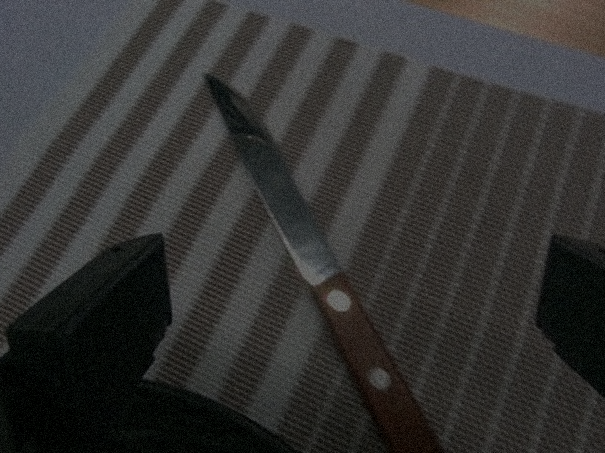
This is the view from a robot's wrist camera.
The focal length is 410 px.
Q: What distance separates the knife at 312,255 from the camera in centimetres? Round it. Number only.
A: 15
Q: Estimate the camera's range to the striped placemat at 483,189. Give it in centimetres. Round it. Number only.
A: 16
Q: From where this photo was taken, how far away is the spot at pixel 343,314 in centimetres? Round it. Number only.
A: 14
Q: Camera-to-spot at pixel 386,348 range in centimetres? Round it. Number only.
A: 13
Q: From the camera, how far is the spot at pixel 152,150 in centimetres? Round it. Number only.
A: 18
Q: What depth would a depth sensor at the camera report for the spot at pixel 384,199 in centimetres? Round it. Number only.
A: 16
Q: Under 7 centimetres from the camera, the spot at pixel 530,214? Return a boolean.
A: false
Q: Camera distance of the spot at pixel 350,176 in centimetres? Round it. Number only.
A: 16
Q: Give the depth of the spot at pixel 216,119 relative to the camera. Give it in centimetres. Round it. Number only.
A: 18
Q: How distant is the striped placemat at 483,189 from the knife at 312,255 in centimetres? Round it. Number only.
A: 7
